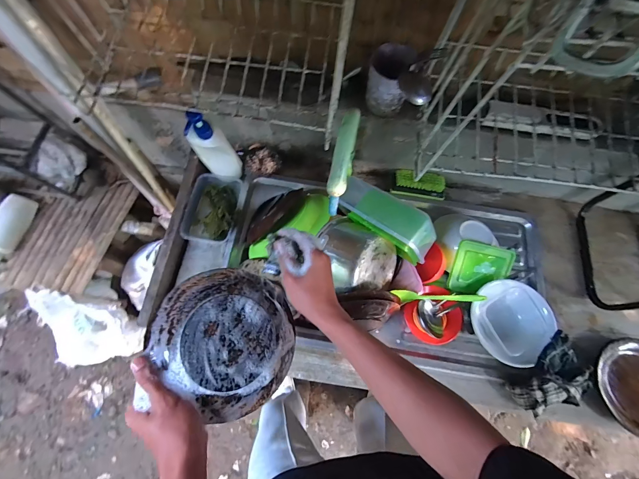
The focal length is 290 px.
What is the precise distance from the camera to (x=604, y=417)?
589 mm

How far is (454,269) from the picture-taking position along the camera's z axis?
62.5 cm

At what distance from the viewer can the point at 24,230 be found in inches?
37.92

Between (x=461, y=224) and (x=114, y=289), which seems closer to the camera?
(x=461, y=224)

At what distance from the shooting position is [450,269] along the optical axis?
0.639m

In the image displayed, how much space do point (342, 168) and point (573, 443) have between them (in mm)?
1742

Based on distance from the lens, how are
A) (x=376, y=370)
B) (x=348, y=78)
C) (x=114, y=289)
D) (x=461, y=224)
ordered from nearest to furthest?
(x=376, y=370)
(x=348, y=78)
(x=461, y=224)
(x=114, y=289)

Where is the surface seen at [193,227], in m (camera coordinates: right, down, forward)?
(-0.310, -0.029, 0.715)

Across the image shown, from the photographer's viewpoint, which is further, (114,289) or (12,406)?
(12,406)

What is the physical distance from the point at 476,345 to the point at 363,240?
1.148 ft

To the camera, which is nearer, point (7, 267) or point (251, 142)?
point (251, 142)

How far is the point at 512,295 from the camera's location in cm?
64.9

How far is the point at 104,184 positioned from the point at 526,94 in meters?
1.241

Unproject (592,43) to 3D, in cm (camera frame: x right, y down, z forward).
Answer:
(23.4, -16.8, 24.9)

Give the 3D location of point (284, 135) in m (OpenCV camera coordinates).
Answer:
(-0.084, -0.247, 0.689)

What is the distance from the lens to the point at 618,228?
0.734 m

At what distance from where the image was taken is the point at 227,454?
1.303 metres

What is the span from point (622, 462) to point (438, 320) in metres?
1.499

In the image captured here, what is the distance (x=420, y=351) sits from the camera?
63.5cm

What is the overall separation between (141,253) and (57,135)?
1.441 feet

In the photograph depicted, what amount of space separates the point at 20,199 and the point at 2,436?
1.178 meters

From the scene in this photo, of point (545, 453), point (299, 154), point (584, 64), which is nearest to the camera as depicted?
point (584, 64)

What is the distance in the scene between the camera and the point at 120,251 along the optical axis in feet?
3.583
